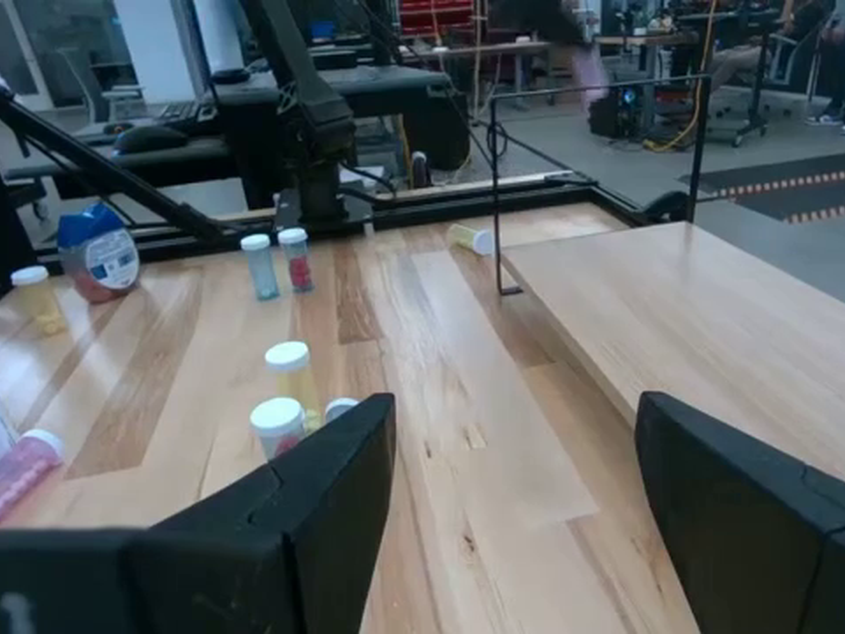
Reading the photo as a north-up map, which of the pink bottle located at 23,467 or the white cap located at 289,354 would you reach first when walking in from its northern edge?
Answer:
the white cap
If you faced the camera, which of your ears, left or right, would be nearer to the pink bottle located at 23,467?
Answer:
right
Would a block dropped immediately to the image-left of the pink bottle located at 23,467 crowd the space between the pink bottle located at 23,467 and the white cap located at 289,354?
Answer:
no
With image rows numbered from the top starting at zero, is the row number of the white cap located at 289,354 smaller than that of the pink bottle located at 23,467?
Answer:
yes
